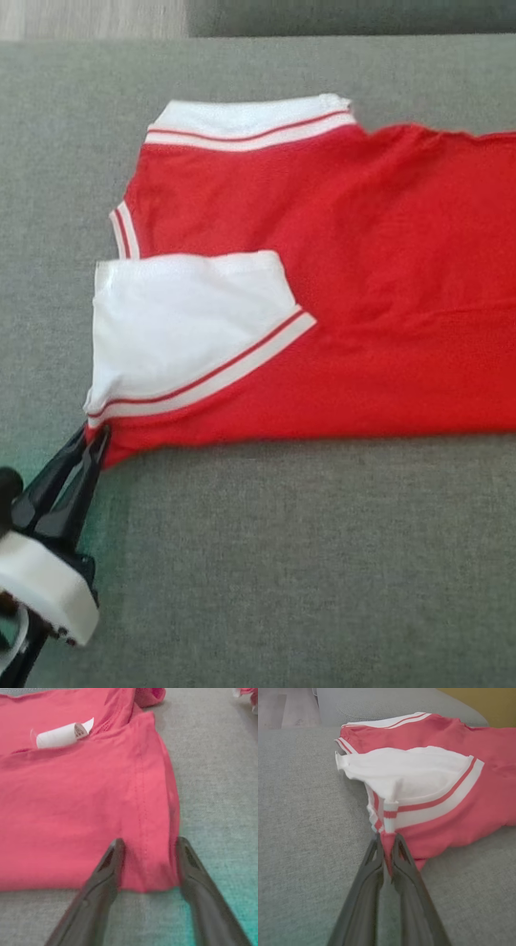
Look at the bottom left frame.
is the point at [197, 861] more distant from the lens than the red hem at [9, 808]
no

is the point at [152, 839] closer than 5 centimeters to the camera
no

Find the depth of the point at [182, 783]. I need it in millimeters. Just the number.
126

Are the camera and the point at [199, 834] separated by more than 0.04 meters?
yes

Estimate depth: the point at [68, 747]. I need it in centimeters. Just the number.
14.0

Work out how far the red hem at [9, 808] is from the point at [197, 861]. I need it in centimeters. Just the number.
11.0

